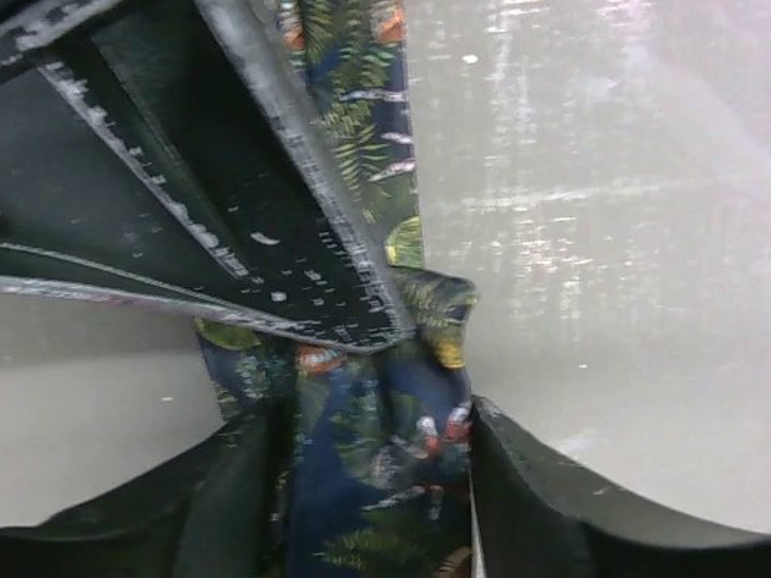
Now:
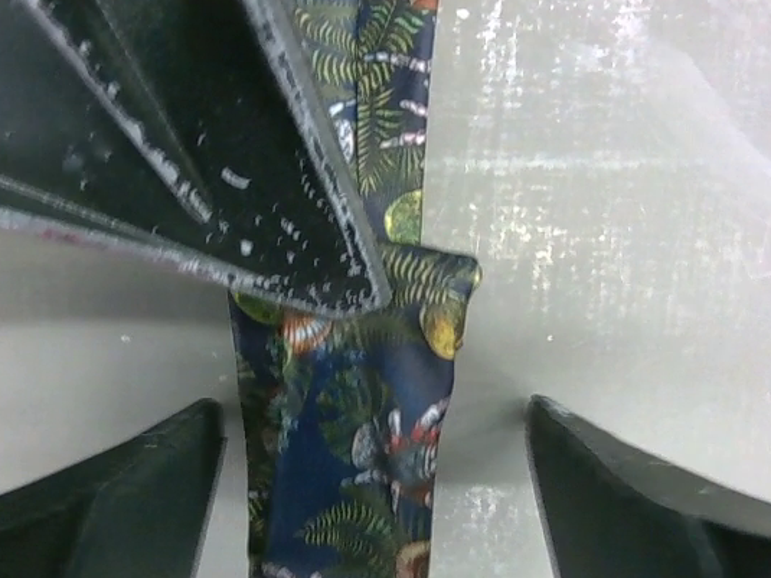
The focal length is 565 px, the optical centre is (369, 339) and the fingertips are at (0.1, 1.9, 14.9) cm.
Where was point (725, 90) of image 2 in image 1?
[741, 106]
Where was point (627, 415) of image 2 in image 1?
[667, 434]
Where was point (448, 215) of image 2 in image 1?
[473, 254]
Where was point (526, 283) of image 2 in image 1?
[556, 313]
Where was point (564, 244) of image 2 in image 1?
[591, 272]
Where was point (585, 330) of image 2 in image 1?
[619, 355]
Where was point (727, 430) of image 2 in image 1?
out of view
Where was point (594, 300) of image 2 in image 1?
[626, 325]
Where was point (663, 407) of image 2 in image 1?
[703, 423]
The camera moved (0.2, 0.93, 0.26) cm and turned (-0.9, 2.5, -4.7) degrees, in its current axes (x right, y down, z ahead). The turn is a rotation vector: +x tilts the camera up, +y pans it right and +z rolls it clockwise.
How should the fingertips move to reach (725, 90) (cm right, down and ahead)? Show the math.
In image 1: (741, 106)
Lens distortion: small
Corrected for the turn = (741, 106) rotated by (0.9, -2.5, 4.7) degrees = (726, 132)
Shift in y = 132 - 90 = 42 px
Pixels from centre = 132 - 339 = -207 px
Depth = (focal length · move down - pixels from centre · move ahead) / shift = (565 · 0.93 - (-207) · 0.26) / 42 = (525.45 - (-53.82)) / 42 = 579.27 / 42 = 13.8 cm
Right of the camera ≈ 8.8 cm
Down from the camera ≈ -6.2 cm
Offset = (right, down, depth) - fingertips = (8.8, -6.2, 13.8) - (0.1, 1.9, 14.9) = (8.7, -8.1, -1.1) cm
Between the fingers? no
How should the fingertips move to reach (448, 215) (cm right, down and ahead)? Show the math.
In image 1: (473, 254)
Lens distortion: small
Corrected for the turn = (473, 254) rotated by (0.9, -2.5, 4.7) degrees = (455, 253)
Shift in y = 253 - 215 = 38 px
Pixels from centre = 253 - 339 = -86 px
Depth = (focal length · move down - pixels from centre · move ahead) / shift = (565 · 0.93 - (-86) · 0.26) / 38 = (525.45 - (-22.36)) / 38 = 547.81 / 38 = 14.4 cm
Right of the camera = (x - centre x) · depth / focal length = (448 - 369) · 14.4 / 565 = 2.0 cm
Down from the camera = (y - centre y) · depth / focal length = (215 - 339) · 14.4 / 565 = -3.2 cm
Offset = (right, down, depth) - fingertips = (2.0, -3.2, 14.4) - (0.1, 1.9, 14.9) = (1.9, -5.1, -0.5) cm
Between the fingers? no
